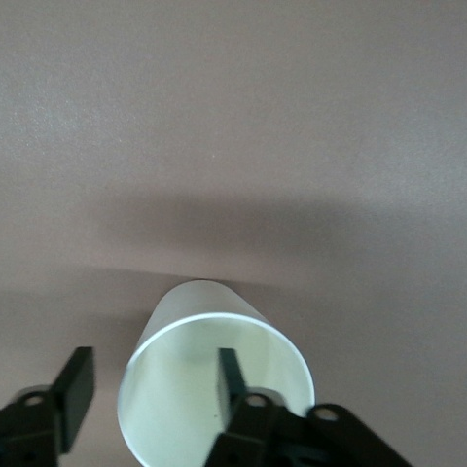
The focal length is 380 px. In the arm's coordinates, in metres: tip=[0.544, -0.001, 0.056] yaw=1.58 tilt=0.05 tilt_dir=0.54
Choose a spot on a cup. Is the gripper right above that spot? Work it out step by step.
Cup: at (167, 404)
Where the gripper would land: (158, 327)
Offset right in the image ≈ 0.005 m
Offset up in the image ≈ -0.025 m
Image right, in the arm's axes = (cos(yaw), sin(yaw)) = (cos(1.58), sin(1.58)) = (-0.009, 1.000)
Image up, in the arm's axes = (-sin(yaw), cos(yaw)) = (-1.000, -0.009)
Move = offset right × image right + offset up × image up = 0.005 × (-0.009, 1.000) + (-0.025) × (-1.000, -0.009) = (0.025, 0.005) m
Target = tip + move = (0.544, -0.001) + (0.025, 0.005) = (0.569, 0.004) m
Distance to move = √(0.025² + 0.005²) = 0.025 m
Lined up (within 0.02 m)? 0.025 ≥ 0.02, so no
